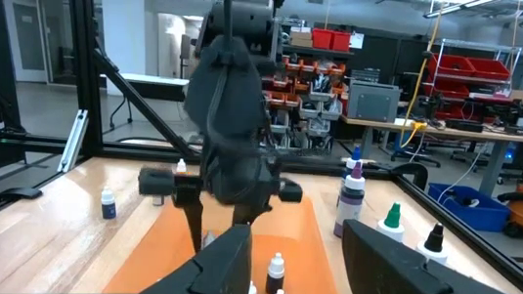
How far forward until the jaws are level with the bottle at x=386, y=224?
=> 0.195m
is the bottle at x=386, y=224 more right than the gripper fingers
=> yes
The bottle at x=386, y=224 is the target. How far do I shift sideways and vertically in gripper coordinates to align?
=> 0.113m to the right, 0.106m down
